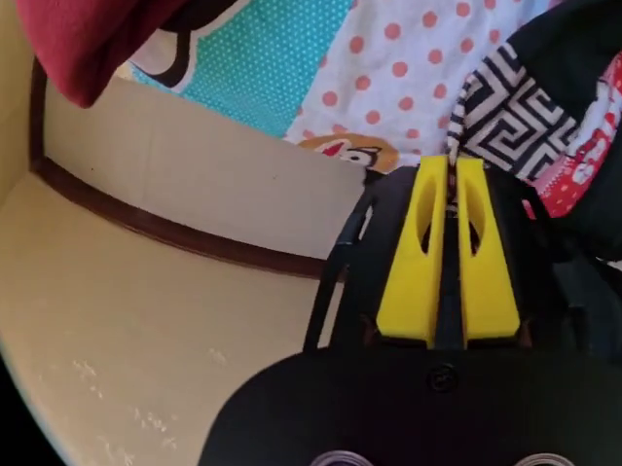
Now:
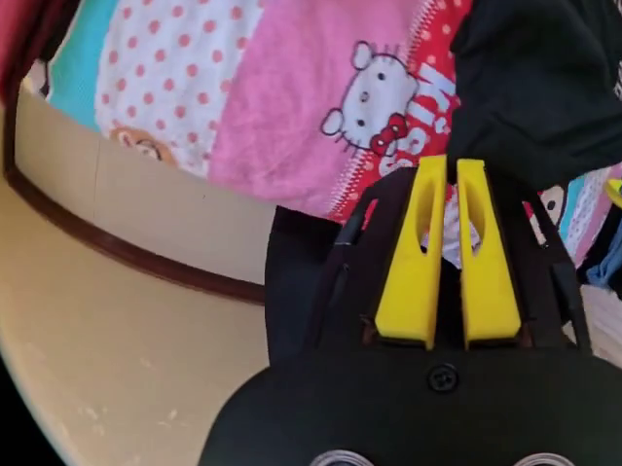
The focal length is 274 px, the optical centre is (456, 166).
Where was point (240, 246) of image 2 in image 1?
[303, 220]
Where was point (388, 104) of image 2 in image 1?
[597, 121]
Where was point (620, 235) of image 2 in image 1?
out of view
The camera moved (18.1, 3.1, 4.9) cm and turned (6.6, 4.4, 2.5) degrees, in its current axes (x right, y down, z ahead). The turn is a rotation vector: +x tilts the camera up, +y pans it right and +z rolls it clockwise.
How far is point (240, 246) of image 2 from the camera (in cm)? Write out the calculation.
Match in image 1: (303, 220)
Lens distortion: too large to triangulate
Depth by eye ≈ 75.9 cm
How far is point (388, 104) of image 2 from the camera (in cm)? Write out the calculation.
Match in image 1: (597, 121)
Lens distortion: too large to triangulate
Depth by eye ≈ 22.4 cm
